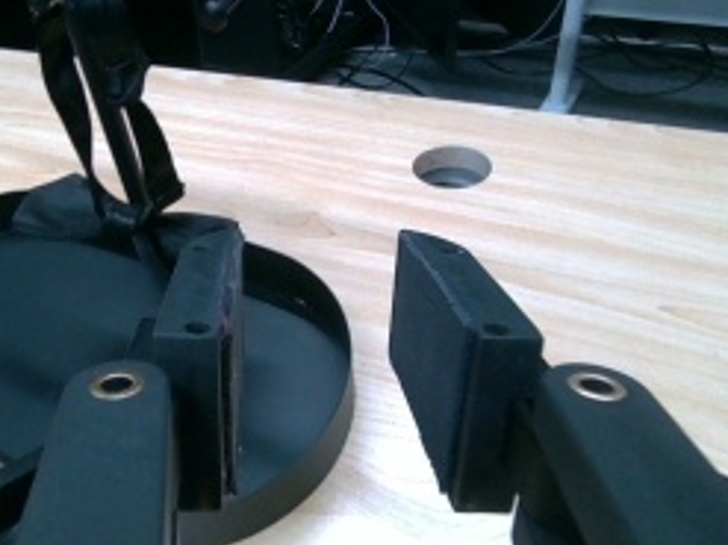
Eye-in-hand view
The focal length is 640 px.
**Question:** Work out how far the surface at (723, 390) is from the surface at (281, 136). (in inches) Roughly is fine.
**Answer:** Going straight from the surface at (723, 390) to the surface at (281, 136) covers 12 in.

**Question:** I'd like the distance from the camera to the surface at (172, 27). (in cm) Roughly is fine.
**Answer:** The distance between the lens and the surface at (172, 27) is 152 cm.

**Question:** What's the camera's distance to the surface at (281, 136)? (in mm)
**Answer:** From where the picture was taken, the surface at (281, 136) is about 469 mm away.

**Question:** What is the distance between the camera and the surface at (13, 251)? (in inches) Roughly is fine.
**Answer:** The surface at (13, 251) lies at roughly 15 in from the camera.

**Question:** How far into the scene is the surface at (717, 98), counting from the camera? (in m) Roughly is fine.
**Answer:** The distance from the camera to the surface at (717, 98) is 1.72 m.

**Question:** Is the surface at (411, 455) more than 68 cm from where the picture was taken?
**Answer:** no

